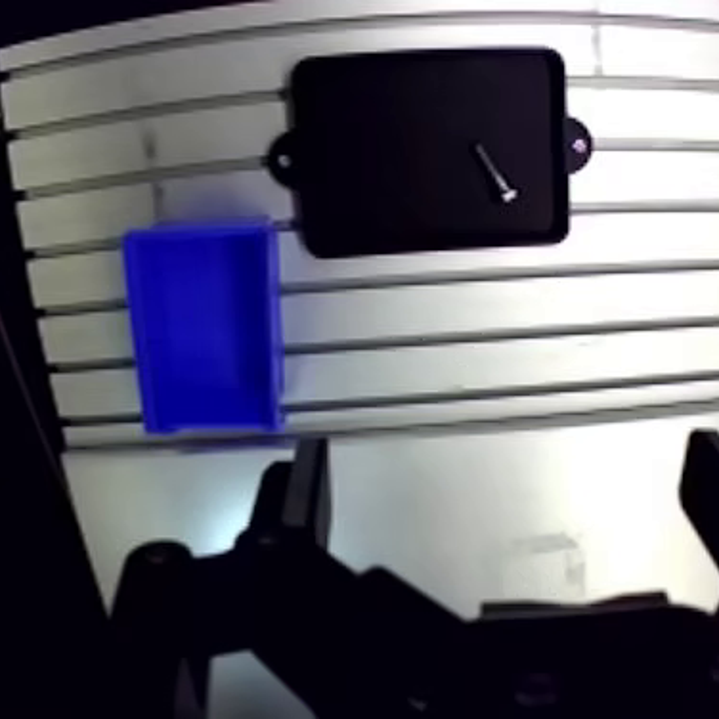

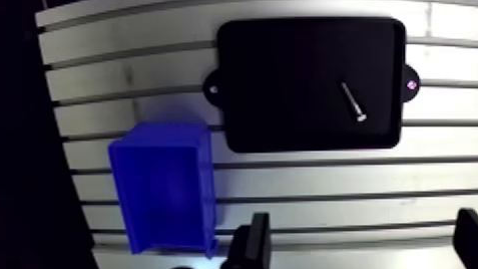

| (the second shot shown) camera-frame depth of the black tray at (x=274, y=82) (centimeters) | 41.3 |
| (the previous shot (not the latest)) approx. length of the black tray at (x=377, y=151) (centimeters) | 24.4 |
